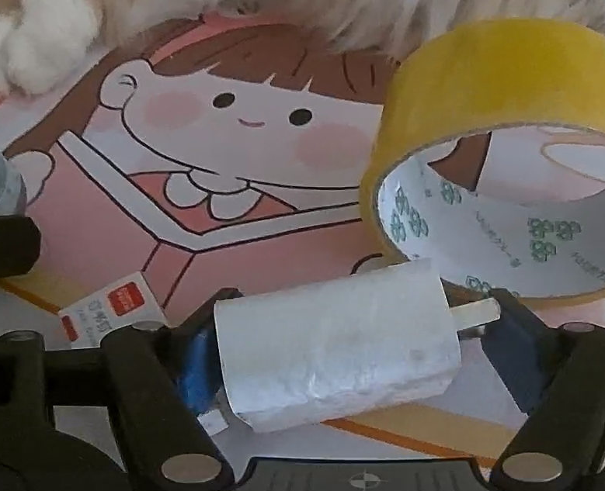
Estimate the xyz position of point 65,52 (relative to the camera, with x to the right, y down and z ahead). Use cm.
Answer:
(-11.8, -9.0, 25.5)

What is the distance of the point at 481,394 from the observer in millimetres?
159

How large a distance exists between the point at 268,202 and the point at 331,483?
0.517ft

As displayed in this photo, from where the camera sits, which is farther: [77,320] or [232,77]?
[232,77]

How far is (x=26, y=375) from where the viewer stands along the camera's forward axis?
77mm

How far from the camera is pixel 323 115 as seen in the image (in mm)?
238

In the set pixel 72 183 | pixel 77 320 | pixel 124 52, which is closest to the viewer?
pixel 77 320

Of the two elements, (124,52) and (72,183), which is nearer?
(72,183)

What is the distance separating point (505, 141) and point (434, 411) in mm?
119

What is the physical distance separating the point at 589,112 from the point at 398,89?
2.22 inches

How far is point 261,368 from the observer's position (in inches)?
4.27

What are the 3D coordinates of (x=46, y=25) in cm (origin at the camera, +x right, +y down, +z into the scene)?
(-12.8, -10.2, 24.9)

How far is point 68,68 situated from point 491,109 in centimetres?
21.6

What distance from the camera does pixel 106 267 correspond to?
0.641 feet

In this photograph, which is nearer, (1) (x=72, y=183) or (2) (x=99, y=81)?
(1) (x=72, y=183)

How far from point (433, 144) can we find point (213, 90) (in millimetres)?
145

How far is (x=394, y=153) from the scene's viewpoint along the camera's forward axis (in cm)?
14.4

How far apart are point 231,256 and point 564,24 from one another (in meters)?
0.128

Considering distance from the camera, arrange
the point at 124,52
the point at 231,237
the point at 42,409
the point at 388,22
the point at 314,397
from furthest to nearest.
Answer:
the point at 124,52, the point at 388,22, the point at 231,237, the point at 314,397, the point at 42,409

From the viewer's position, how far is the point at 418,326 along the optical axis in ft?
0.361

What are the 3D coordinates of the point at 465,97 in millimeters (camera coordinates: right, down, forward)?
(39, -35, 132)

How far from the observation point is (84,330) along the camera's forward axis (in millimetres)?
163

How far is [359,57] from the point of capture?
260 mm
